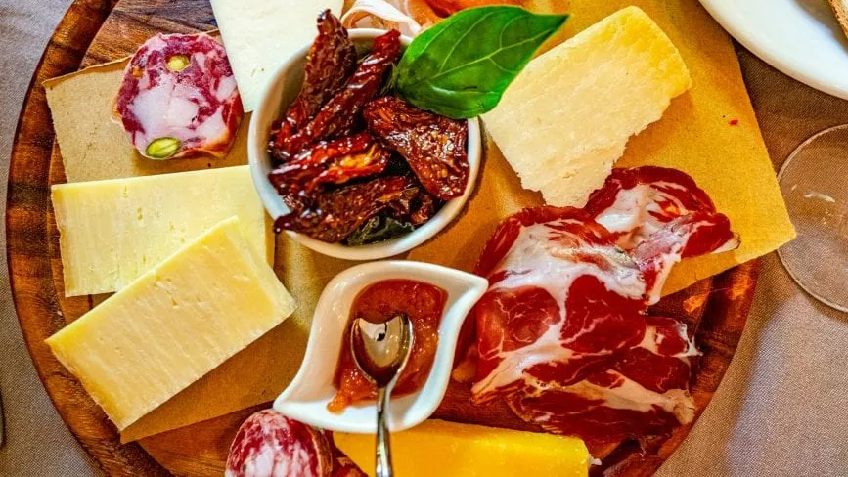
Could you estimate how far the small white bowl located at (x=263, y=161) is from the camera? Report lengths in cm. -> 34.6 cm
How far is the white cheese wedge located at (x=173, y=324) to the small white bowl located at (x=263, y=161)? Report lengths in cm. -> 8.6 cm
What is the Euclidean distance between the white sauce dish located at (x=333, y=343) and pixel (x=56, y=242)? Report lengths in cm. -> 13.0 cm
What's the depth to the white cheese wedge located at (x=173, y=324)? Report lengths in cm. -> 38.3 cm
